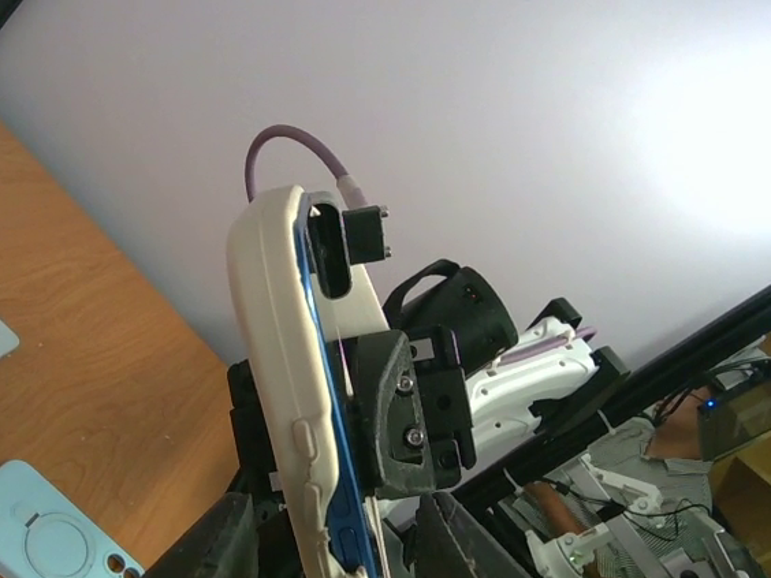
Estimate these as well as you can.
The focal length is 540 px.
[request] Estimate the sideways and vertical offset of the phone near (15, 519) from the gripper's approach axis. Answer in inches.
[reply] left by 9 in and down by 9 in
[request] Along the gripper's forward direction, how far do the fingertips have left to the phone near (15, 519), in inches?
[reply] 9 in
